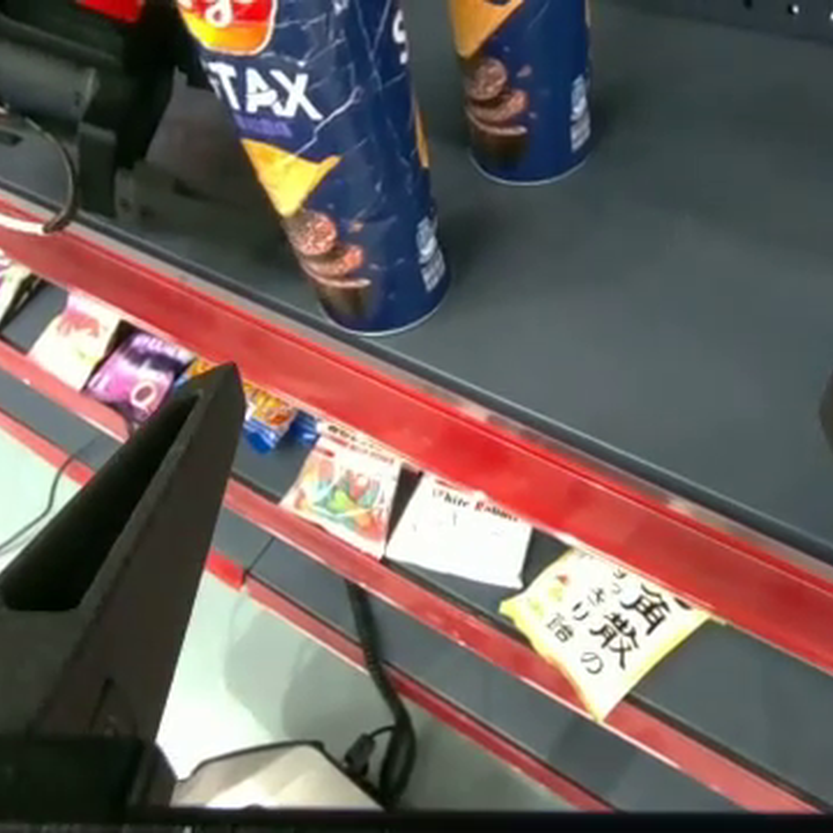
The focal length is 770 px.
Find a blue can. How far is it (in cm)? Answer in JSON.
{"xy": [301, 56], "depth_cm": 23.0}
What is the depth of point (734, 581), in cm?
28.0
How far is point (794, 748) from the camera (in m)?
0.601
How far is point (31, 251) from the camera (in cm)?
46.1
